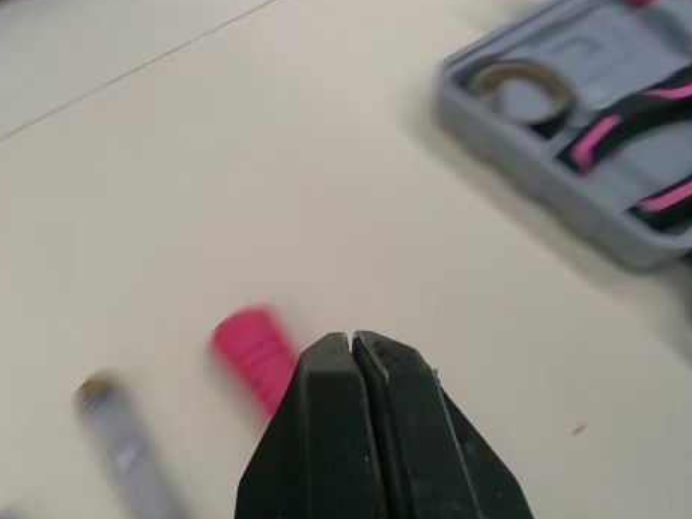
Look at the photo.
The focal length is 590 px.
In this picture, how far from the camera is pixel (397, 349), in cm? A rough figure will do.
8 centimeters.
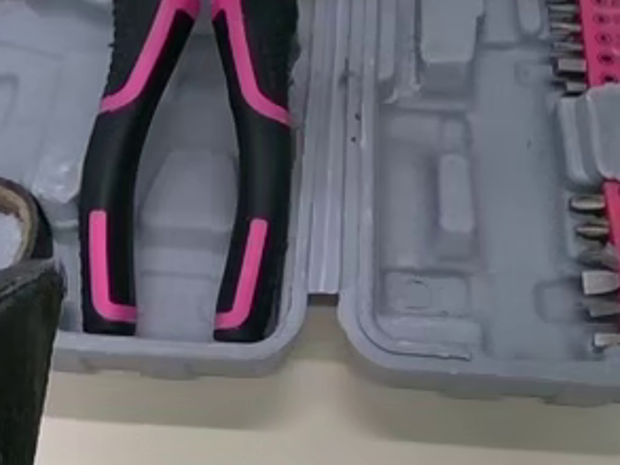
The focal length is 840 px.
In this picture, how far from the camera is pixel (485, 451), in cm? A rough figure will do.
20 centimeters.
